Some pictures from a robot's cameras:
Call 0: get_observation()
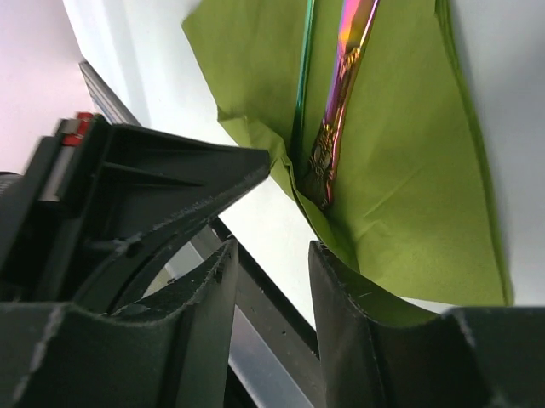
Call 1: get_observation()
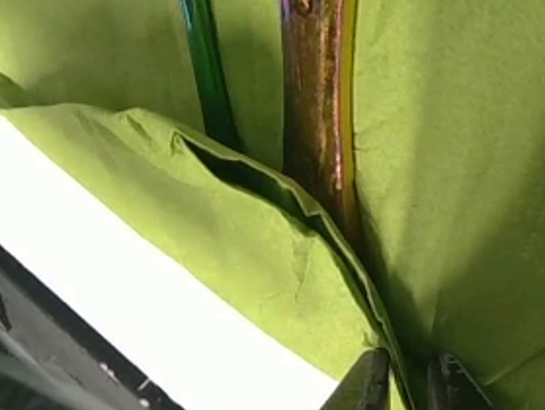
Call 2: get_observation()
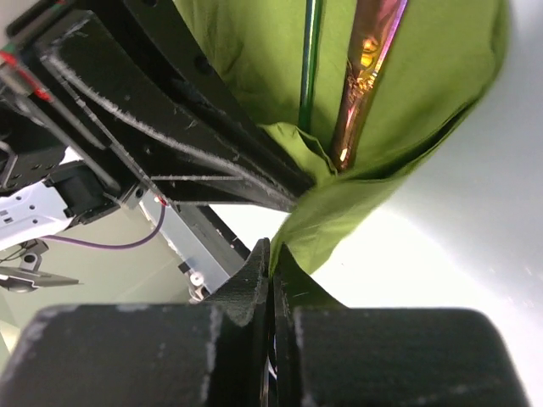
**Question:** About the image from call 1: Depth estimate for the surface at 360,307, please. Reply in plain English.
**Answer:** Estimated at 142 mm.

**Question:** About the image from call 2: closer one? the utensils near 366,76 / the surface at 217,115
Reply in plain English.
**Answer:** The utensils near 366,76 is the nearer one.

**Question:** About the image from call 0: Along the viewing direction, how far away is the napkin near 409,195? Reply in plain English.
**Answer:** It's 158 mm away.

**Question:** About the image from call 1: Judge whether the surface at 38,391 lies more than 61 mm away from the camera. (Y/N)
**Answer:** Y

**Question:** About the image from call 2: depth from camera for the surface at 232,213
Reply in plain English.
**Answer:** Close to 345 mm.

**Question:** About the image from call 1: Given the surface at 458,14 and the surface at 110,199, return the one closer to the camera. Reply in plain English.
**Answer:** The surface at 458,14 is nearer the lens.

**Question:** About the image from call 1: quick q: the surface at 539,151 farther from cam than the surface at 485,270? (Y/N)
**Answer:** N

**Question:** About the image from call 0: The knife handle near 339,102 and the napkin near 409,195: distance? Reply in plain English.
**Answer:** Approximately 57 mm.

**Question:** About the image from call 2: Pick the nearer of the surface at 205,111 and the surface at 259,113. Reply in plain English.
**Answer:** The surface at 205,111 is in front.

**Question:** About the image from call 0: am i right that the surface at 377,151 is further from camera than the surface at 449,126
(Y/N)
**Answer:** Y

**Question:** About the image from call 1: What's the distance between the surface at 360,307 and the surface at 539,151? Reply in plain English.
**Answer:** About 59 mm apart.

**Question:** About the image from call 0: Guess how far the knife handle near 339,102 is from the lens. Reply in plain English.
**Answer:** Close to 165 mm.

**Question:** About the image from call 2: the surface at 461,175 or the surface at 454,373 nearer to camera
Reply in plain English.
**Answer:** Going with the surface at 454,373.

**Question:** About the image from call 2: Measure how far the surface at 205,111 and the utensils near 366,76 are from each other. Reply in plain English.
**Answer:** I'd say 76 mm.

